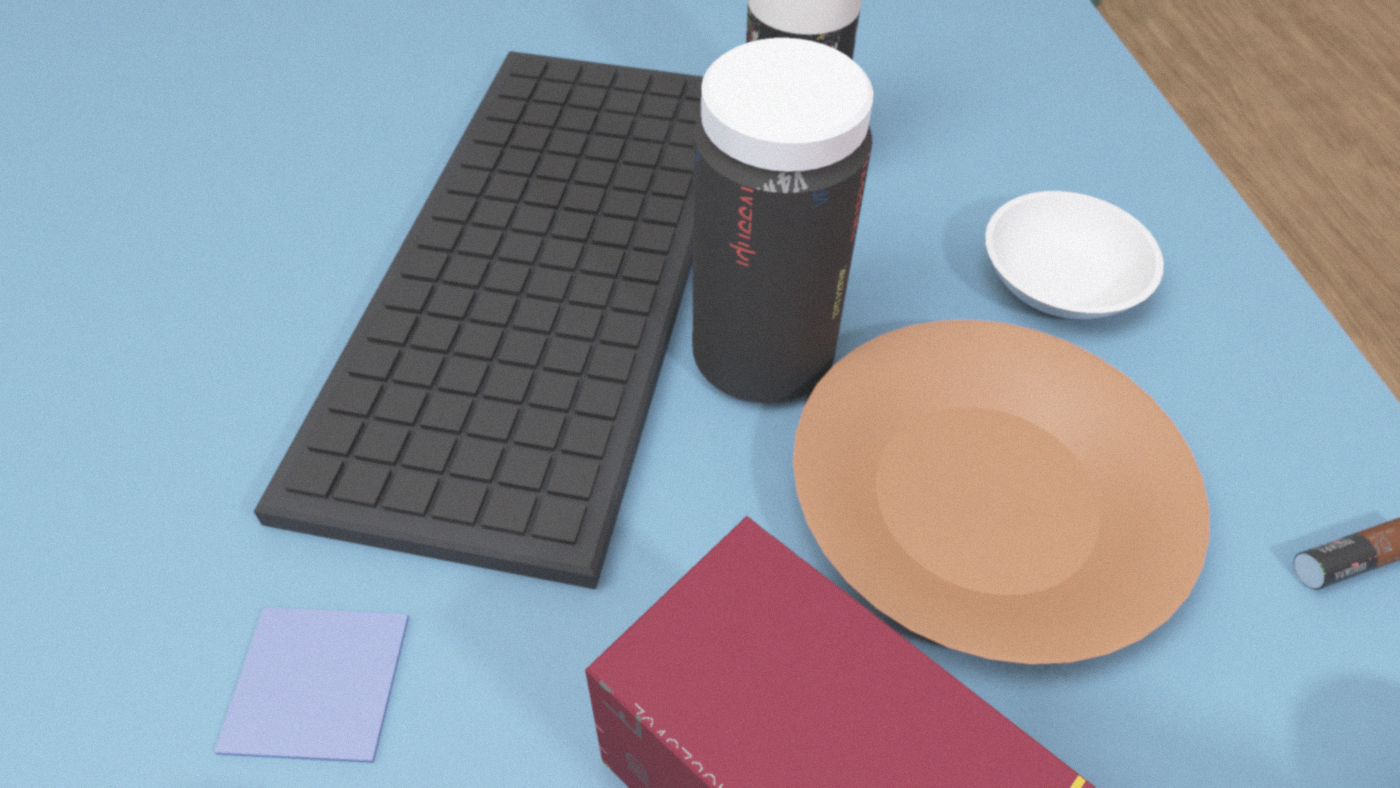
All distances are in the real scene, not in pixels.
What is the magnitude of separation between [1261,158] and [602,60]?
1.76 meters

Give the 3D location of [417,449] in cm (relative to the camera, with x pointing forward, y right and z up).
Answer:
(39.0, -10.8, -2.1)

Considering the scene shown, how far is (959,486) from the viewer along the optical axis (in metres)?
0.40

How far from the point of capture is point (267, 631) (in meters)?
0.36

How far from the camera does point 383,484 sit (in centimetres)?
38.1

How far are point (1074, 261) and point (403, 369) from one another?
1.000 feet

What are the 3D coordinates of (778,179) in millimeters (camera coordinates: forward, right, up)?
(332, 25, 70)

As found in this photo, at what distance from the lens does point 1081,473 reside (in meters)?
0.40

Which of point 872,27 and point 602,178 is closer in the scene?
point 602,178

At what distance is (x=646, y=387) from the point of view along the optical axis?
415mm

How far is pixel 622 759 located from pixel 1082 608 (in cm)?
16.8

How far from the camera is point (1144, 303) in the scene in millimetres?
466

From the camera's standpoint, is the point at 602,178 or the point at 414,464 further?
the point at 602,178

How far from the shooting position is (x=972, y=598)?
0.37m

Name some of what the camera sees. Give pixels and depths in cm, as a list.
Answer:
- bowl (1073,254): 47.9 cm
- keyboard (512,333): 42.7 cm

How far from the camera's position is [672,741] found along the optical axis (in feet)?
0.87

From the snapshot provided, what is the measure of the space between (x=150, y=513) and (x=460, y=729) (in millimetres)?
154

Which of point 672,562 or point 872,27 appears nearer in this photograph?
point 672,562
